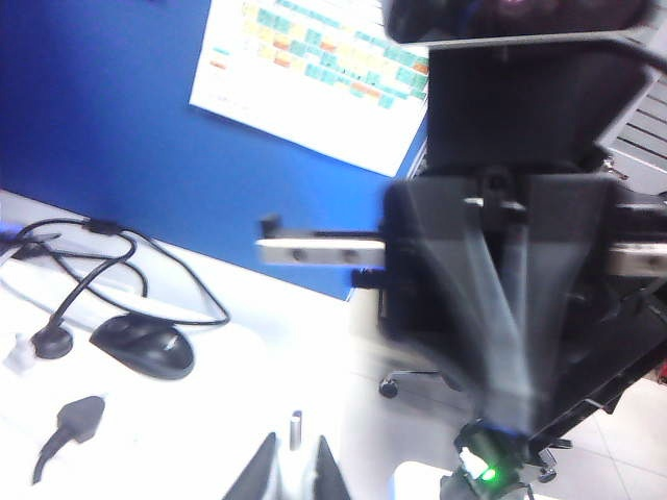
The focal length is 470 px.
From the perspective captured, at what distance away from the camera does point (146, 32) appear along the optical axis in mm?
596

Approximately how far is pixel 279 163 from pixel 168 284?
9.69 inches

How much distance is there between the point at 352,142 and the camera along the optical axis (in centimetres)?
65.5

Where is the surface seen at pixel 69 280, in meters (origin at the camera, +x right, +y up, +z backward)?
(-0.326, -0.035, -0.568)

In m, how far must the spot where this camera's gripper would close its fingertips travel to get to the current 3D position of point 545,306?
0.063

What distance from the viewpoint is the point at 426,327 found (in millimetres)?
165

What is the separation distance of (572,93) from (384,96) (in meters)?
0.489

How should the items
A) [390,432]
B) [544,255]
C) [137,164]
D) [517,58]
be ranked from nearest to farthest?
[544,255]
[517,58]
[137,164]
[390,432]

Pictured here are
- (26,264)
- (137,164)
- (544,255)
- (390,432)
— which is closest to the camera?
(544,255)

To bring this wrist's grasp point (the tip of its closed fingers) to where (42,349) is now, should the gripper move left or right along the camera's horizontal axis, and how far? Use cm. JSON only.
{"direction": "left", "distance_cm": 26.6}

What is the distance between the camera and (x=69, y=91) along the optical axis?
0.645 m

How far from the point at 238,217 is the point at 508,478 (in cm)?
50.1

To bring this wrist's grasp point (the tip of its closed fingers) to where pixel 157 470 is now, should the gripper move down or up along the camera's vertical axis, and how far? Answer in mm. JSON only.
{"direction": "down", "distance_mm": 159}

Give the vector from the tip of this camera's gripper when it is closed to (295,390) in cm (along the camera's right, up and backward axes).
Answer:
(-5.3, -14.6, -53.2)

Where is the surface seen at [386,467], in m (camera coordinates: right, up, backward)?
(0.134, -0.661, -1.455)

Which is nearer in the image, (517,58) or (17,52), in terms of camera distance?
(517,58)

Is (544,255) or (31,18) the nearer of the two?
(544,255)

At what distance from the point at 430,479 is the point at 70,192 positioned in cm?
66.3

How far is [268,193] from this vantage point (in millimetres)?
706

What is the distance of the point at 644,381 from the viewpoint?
2380mm

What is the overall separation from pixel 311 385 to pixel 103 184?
1.422 feet

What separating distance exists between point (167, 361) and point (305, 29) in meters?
0.420

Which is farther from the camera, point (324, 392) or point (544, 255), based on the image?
point (324, 392)

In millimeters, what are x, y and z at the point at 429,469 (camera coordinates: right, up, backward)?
(111, -277, -605)

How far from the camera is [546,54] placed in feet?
0.486

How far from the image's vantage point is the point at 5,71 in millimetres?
638

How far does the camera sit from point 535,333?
3.96 inches
